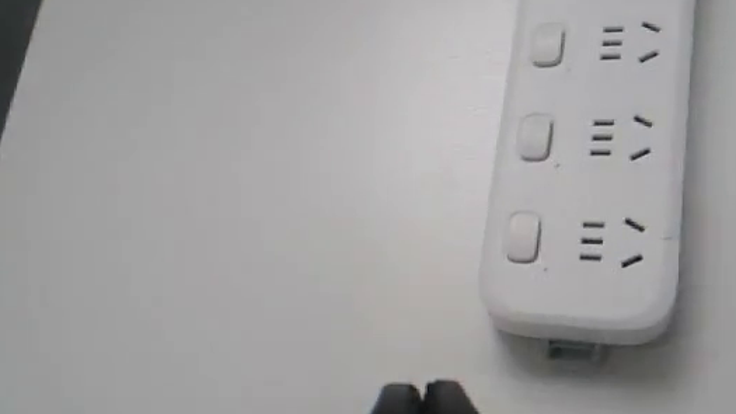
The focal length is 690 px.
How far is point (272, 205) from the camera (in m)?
0.34
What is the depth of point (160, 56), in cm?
40.3
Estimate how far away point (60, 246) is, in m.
0.38
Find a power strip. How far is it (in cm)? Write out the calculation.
Pixel: (581, 250)
Edge pixels: (498, 148), (683, 159)
Span in the image = √((683 − 498)² + (159 − 148)²) = 185 px
Actual span ≈ 6.8 cm
Depth = focal length × actual span / span in the image = 690 × 6.8 / 185 = 25.4 cm
